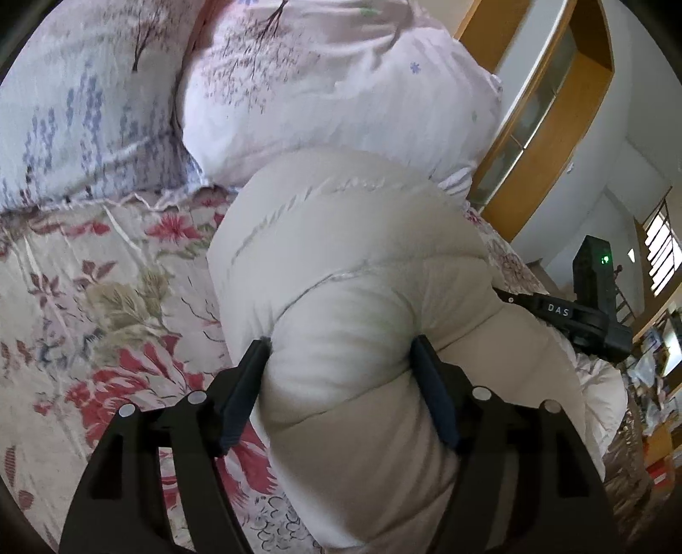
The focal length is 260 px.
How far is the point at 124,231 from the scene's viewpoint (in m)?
0.17

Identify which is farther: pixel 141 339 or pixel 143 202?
pixel 143 202

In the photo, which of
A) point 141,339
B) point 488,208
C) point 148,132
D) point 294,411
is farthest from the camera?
point 488,208

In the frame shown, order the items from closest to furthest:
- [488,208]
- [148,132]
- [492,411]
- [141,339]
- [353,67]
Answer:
[492,411]
[141,339]
[148,132]
[353,67]
[488,208]

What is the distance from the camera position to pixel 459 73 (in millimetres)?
268

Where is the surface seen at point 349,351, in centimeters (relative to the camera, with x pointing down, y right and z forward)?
(2.6, 0.3, 8.9)

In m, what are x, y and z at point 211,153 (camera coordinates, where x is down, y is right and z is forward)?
(-0.124, -0.128, 0.217)

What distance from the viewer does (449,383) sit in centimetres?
7.9

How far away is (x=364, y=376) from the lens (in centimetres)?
8.9

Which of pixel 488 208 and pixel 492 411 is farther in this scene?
pixel 488 208

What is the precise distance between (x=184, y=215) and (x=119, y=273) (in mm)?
91

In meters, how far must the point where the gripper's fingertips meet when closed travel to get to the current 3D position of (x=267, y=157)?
0.21

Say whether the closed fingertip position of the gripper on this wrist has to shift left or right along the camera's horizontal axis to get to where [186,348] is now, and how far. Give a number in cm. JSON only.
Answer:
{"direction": "left", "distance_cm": 9.4}

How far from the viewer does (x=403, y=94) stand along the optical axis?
25.8 cm

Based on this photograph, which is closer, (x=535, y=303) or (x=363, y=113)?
(x=535, y=303)

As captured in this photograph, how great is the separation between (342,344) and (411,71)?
337 millimetres

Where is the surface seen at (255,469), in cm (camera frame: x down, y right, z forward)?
(10.1, -4.5, 10.6)

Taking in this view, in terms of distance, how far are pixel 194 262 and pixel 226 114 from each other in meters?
0.14

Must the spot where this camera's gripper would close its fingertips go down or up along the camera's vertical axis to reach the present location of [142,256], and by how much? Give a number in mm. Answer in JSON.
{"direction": "up", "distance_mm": 52}

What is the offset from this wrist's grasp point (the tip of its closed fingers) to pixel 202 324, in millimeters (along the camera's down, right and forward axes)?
(-5, -89, 21)

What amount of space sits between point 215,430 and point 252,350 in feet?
0.14

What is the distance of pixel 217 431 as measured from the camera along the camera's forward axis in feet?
0.20

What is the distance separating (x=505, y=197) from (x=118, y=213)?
1.72 meters

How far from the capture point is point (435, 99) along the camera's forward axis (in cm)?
27.6

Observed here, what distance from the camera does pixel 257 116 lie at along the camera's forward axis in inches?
8.25

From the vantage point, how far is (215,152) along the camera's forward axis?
219 mm

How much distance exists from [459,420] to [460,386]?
0.046 feet
